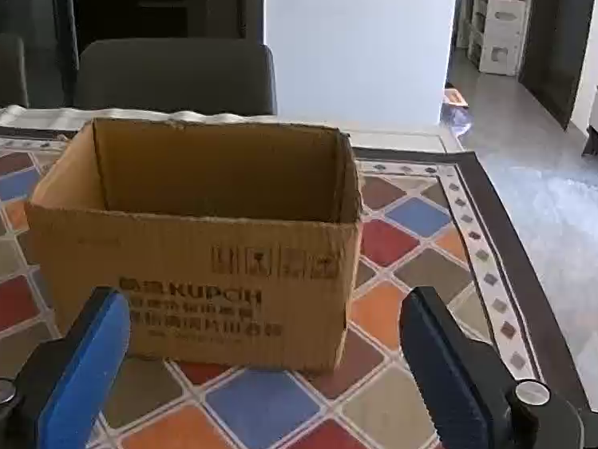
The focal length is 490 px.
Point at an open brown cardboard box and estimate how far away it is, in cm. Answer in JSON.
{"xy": [202, 241], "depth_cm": 30.5}
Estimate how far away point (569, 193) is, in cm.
195.5
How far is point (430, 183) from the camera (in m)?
0.632
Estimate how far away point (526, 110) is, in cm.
279.8
